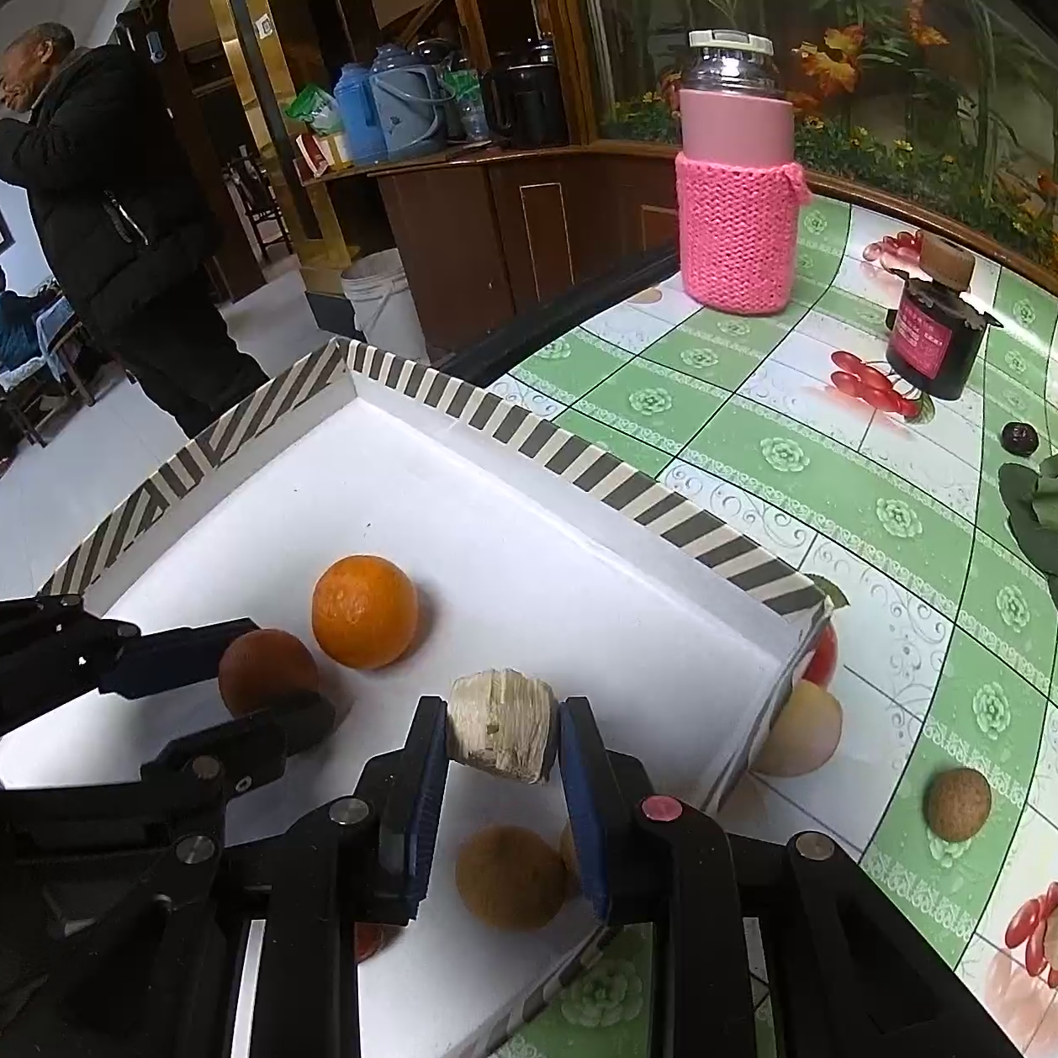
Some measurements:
Looking at the picture, what's the actual width of the pale cut chunk @ (502,711)? In centimeters, please. A rough figure will do.
Answer:
2 cm
Looking at the picture, what's the actual width of the orange @ (362,597)? In centimeters, please. A rough figure will do.
Answer:
3 cm
Can you tell me which is farther away, the pale cut chunk @ (502,711) or the orange @ (362,597)?
Answer:
the orange
Say the depth of the brown round fruit @ (264,666). In centimeters, please. A rough figure will do.
Answer:
13 cm
